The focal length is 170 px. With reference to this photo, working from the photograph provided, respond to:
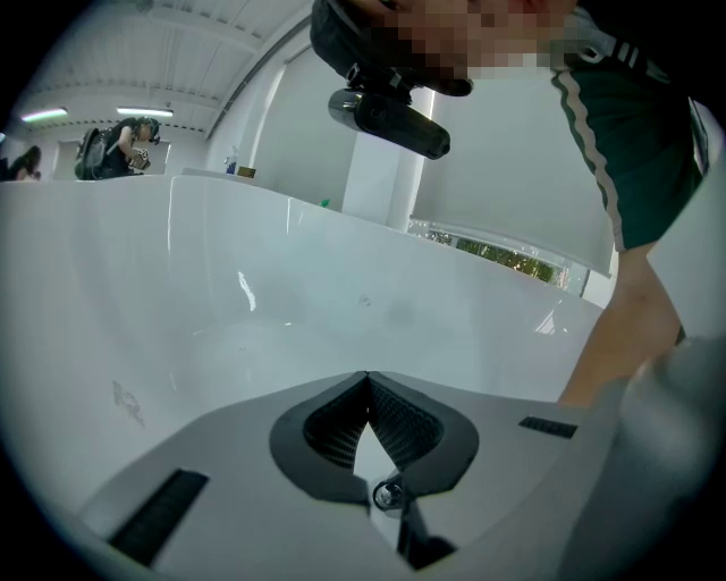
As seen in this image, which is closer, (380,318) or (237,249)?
(380,318)

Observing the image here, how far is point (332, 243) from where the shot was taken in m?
0.537

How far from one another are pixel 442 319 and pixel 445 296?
0.175 feet

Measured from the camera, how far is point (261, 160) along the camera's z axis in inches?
47.57

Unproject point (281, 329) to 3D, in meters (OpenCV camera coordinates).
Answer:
(-0.319, 0.151, 0.616)

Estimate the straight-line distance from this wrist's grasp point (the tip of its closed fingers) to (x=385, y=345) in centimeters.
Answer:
36.7

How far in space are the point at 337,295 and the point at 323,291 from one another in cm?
6.1

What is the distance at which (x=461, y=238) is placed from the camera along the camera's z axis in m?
0.586

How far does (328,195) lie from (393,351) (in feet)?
2.733

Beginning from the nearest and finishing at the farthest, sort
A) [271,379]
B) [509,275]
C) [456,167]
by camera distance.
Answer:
1. [509,275]
2. [271,379]
3. [456,167]

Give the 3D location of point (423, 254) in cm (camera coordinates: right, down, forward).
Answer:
(13.8, -8.4, 38.5)

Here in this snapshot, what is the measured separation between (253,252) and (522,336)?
897mm

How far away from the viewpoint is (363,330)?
491 mm

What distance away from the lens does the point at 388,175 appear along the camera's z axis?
48.8 cm

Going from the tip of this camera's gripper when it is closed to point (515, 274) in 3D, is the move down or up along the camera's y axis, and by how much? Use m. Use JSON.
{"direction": "up", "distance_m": 0.087}

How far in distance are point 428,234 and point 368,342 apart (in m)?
0.481

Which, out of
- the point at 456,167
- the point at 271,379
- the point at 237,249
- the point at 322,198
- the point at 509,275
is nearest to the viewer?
the point at 509,275

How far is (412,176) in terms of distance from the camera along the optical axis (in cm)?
55.2

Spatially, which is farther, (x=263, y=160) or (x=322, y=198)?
(x=263, y=160)

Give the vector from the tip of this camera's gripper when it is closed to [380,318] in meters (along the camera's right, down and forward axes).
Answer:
(0.035, 0.022, 0.351)

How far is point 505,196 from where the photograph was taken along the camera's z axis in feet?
1.435

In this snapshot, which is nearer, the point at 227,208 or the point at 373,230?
the point at 373,230

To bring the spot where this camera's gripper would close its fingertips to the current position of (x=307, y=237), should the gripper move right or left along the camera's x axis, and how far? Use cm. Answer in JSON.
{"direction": "left", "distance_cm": 21.5}

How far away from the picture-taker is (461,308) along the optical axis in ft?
1.149

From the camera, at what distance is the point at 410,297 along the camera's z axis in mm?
413

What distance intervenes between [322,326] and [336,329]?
2.48 inches

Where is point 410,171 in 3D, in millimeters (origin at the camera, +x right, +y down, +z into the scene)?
(161, -423, 530)
